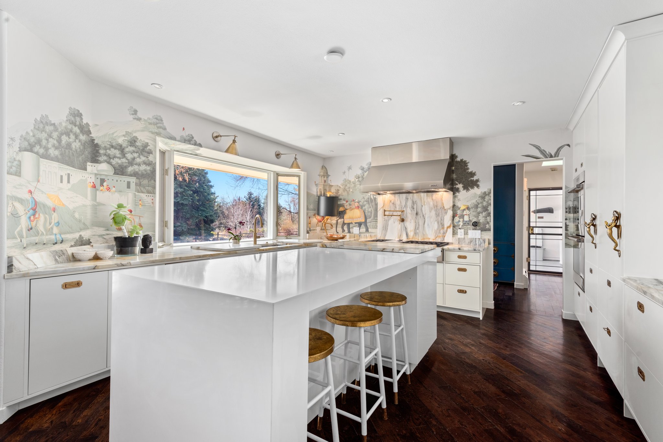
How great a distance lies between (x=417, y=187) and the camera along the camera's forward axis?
432cm

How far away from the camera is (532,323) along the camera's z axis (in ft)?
11.4

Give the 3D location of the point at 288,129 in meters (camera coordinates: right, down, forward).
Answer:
(-0.57, -1.21, 4.02)

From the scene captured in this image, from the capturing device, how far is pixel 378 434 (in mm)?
1652

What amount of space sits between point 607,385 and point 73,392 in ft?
12.3

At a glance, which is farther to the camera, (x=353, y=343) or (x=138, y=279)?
(x=353, y=343)

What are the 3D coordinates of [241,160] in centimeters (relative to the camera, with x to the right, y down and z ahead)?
(-122, -81, 406)

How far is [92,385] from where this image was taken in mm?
2170

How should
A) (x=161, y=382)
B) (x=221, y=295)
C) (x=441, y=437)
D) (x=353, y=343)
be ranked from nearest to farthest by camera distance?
1. (x=221, y=295)
2. (x=161, y=382)
3. (x=441, y=437)
4. (x=353, y=343)

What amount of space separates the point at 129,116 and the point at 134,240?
1.20m

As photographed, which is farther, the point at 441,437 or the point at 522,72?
the point at 522,72

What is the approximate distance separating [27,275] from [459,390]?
2.91 meters

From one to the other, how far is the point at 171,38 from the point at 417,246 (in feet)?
7.80

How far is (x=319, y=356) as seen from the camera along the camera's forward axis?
4.02 ft

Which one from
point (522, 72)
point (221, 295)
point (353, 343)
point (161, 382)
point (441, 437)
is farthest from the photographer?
point (522, 72)

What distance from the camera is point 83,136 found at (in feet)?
8.30

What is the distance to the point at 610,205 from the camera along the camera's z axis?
2129 millimetres

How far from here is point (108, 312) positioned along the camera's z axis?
2.20 meters

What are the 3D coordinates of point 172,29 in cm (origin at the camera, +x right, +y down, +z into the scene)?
(-101, -122, 192)

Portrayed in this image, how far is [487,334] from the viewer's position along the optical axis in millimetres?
3150

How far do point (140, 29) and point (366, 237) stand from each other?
166 inches

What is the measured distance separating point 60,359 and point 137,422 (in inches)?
45.3

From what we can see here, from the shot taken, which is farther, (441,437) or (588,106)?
(588,106)
